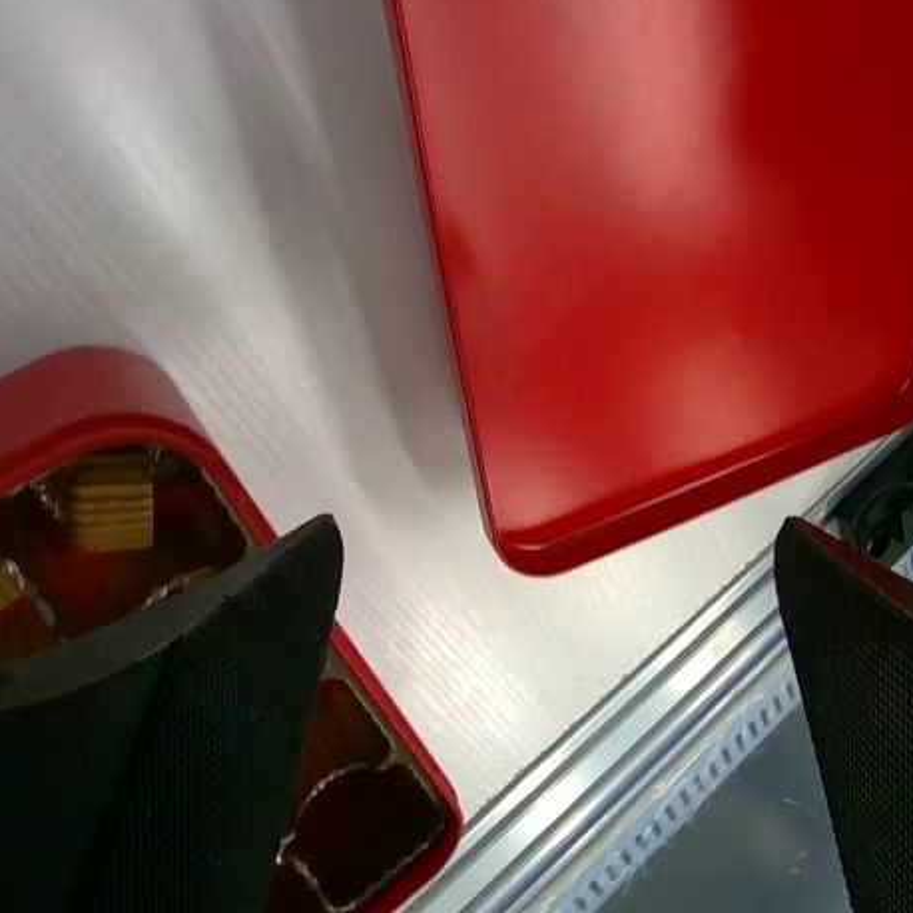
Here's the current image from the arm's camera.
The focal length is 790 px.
**Suppose the red lid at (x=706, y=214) is slid to the left in the camera's view while the gripper stays still. Relative to the gripper, is the red lid moving away from it or toward it? Answer in JSON.**
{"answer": "toward it"}

**Would a small move of the gripper to the camera's right take it farther from the red lid? Answer in JSON.**
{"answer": "no"}

